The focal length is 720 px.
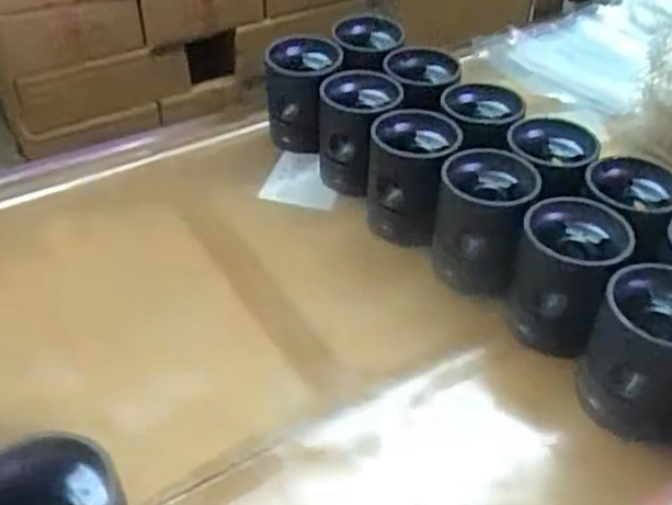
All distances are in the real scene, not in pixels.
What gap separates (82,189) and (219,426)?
376 millimetres

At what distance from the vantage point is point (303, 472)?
1.839 ft

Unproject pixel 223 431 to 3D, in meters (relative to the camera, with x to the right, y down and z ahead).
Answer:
(-0.092, 0.146, 0.589)

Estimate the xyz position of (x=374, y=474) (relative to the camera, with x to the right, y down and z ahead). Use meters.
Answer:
(0.030, 0.171, 0.553)

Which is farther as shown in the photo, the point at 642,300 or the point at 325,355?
the point at 325,355

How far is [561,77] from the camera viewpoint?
1.057 metres

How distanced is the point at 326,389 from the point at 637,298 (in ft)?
0.891

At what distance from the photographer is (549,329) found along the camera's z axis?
63.9 cm

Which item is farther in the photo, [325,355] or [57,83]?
[57,83]

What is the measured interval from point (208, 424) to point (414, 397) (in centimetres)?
17.3

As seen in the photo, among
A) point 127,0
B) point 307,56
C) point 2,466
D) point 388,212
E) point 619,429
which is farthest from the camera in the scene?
point 127,0

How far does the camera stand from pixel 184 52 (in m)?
2.039

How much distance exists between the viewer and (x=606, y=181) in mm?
706

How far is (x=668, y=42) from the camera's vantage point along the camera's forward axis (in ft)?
2.677

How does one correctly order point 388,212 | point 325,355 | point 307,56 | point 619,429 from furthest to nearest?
point 307,56 → point 388,212 → point 325,355 → point 619,429

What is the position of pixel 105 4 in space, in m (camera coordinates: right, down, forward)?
(-0.596, -0.641, 1.882)

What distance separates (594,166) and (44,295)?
1.848 ft

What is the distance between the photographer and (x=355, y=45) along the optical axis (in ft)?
2.953

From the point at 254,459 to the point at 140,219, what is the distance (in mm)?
349

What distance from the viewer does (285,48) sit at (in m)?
0.896

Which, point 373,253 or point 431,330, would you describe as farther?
point 373,253

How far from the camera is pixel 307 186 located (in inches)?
32.98

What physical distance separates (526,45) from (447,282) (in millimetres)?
540
